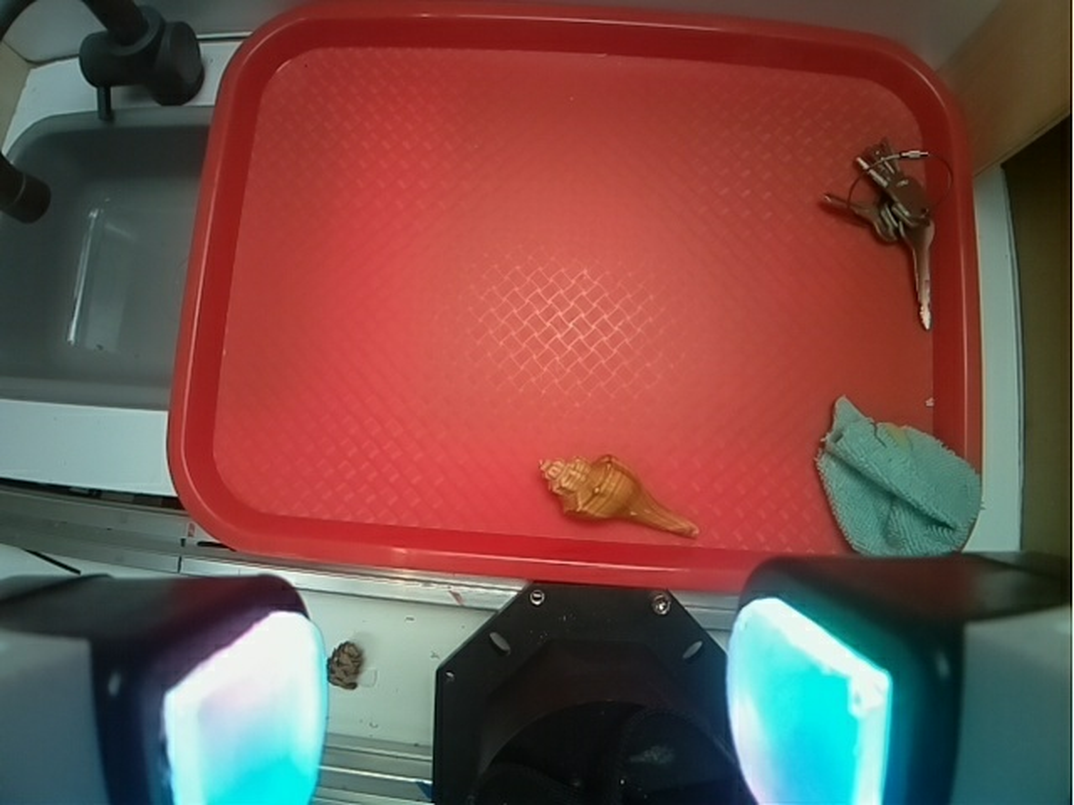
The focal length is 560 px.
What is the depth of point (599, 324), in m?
0.29
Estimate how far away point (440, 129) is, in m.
0.31
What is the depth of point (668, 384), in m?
0.29
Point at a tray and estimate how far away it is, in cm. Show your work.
Position in the image: (195, 334)
Edge pixels: (188, 267), (975, 321)
Size in pixels = sqrt((975 - 188)^2 + (321 - 267)^2) = 789 px
Real size: about 41.8 cm
Depth = focal length * real size / size in pixels = 560 * 41.8 / 789 = 29.7 cm
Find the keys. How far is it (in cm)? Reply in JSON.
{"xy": [893, 210], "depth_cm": 27.9}
